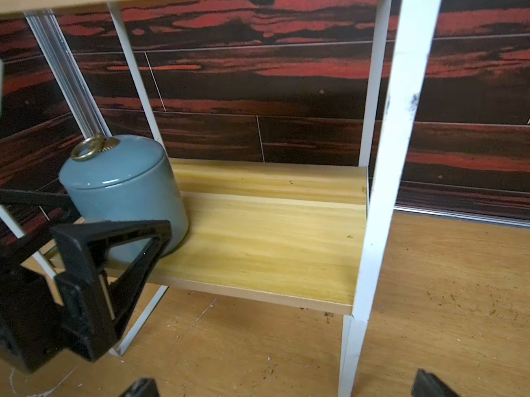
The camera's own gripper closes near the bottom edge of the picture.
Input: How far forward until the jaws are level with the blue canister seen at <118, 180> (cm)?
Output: Something like 12.4 centimetres.
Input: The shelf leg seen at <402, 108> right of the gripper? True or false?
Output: True
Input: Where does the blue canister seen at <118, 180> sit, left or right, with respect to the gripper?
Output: left
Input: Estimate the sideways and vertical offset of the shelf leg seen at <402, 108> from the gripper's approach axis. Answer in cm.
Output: Shift 4.9 centimetres right and 8.2 centimetres up.
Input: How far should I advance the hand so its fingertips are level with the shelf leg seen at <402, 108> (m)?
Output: 0.058 metres more.
